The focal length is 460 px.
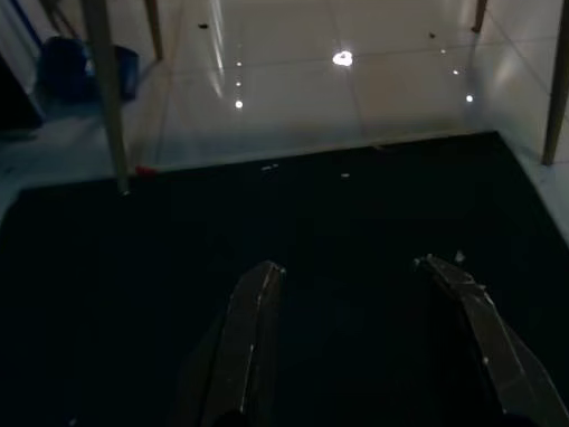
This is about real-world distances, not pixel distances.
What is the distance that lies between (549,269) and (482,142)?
370mm

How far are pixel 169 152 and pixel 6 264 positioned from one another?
42.7 cm

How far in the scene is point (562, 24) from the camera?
0.852 metres

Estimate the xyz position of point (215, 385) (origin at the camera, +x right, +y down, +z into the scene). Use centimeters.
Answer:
(-1.0, 2.6, 7.1)

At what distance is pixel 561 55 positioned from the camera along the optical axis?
2.896 feet

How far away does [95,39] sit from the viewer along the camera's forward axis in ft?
2.814

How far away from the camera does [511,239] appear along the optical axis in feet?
3.001

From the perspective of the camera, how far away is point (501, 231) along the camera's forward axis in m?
0.928

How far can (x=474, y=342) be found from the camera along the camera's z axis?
0.074m

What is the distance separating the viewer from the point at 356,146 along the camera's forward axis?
3.694ft

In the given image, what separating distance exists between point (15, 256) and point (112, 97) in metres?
0.401

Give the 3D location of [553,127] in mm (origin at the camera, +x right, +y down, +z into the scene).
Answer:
(598, -190, 979)

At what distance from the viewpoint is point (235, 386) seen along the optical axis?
7.0cm

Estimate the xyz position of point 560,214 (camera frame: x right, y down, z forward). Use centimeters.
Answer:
(59.7, 0.1, 95.2)

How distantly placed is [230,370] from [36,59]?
1449 mm

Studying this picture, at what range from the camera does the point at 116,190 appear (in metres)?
1.102
